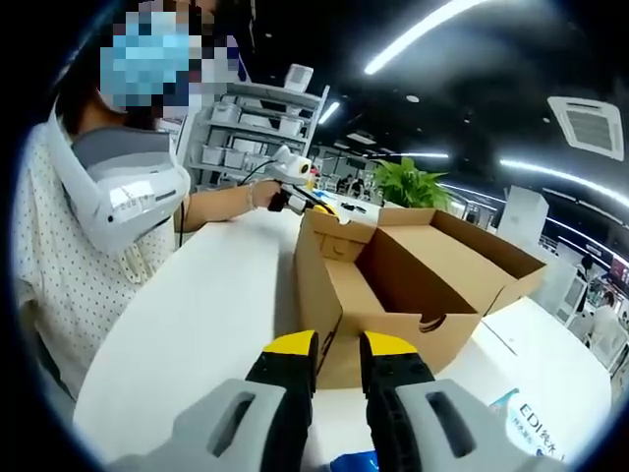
The distance between the lens and the shoe box at pixel [393, 285] is 30.4 cm.
The distance between the lens and the plant at pixel [413, 186] is 75.6 cm.
The distance between the lens and the counter at pixel [197, 315] is 17.8 cm.
The distance between the lens and pixel [281, 272] is 32.6 cm.
The distance between the lens and pixel [248, 214] is 56.3 cm.
